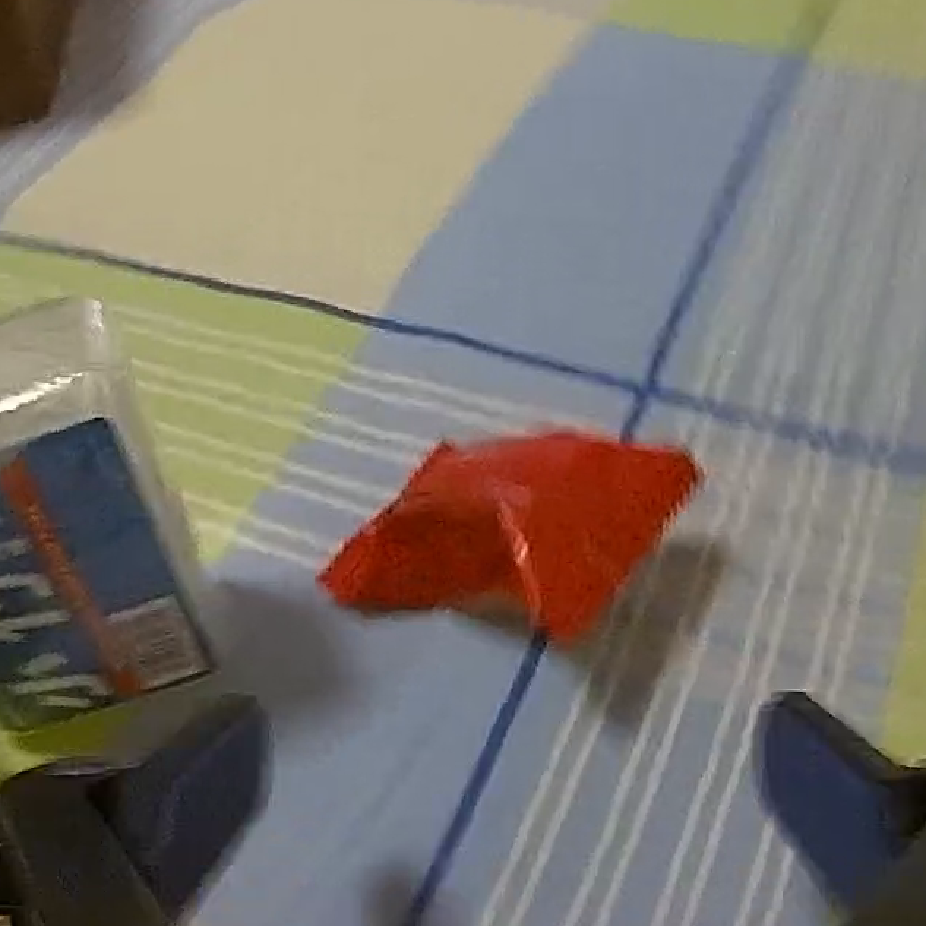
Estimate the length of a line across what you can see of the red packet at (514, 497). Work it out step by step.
True size: about 3.5 cm
Endpoints: (497, 604), (525, 434)
Size in pixels = sqrt((525 - 497)^2 + (604 - 434)^2) = 172 px
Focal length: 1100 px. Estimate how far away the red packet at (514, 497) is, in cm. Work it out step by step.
Distance from the camera = focal length * true size / size in pixels = 1100 * 3.5 / 172 = 22.4 cm
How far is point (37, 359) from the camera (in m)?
0.175
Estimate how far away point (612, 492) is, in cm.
21.8
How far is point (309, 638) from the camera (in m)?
0.237
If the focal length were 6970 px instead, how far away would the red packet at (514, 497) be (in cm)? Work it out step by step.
Distance from the camera = focal length * true size / size in pixels = 6970 * 3.5 / 172 = 141.8 cm
